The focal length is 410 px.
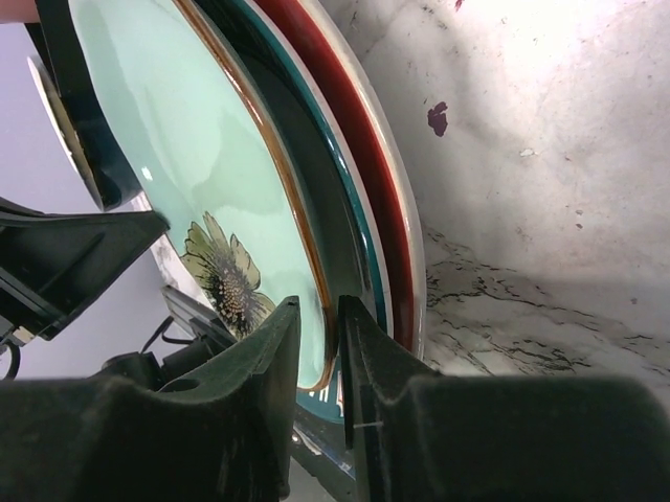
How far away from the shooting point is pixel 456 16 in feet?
0.34

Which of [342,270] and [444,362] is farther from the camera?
[444,362]

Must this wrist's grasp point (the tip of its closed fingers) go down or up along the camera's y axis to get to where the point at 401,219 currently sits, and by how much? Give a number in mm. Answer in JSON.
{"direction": "up", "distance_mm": 29}

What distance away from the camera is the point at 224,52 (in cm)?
10.7

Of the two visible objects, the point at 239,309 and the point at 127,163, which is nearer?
the point at 239,309

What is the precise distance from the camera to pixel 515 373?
137 mm

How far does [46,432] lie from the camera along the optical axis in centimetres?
3.1

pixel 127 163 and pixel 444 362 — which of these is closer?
pixel 444 362

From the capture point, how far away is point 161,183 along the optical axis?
245 millimetres

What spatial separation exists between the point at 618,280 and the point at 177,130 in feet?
0.65

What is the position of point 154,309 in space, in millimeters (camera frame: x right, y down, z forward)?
(-338, 101, 751)

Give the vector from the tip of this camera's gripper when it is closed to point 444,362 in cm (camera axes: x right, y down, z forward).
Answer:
(4.9, 2.4, 1.6)

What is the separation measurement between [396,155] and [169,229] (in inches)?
7.94

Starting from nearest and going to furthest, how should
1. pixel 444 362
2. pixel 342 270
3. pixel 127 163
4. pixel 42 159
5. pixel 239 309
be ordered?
pixel 342 270
pixel 444 362
pixel 239 309
pixel 127 163
pixel 42 159

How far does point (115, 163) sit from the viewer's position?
0.32m

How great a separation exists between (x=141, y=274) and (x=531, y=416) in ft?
2.61

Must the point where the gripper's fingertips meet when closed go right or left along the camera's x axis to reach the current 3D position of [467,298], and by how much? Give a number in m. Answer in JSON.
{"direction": "right", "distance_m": 0.050}

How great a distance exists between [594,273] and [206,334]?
0.49 metres

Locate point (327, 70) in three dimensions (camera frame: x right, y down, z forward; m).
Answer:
(-0.003, -0.048, 0.108)

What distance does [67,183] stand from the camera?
25.78 inches

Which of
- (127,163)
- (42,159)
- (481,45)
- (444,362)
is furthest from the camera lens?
(42,159)

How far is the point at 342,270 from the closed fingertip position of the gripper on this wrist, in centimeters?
1.7

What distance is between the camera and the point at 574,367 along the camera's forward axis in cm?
11.7

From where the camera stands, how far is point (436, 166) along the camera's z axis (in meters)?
0.13

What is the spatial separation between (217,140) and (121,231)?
0.361 feet

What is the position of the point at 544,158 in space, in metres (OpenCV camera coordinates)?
(0.051, -0.024, 0.101)

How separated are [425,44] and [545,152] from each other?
1.81 inches
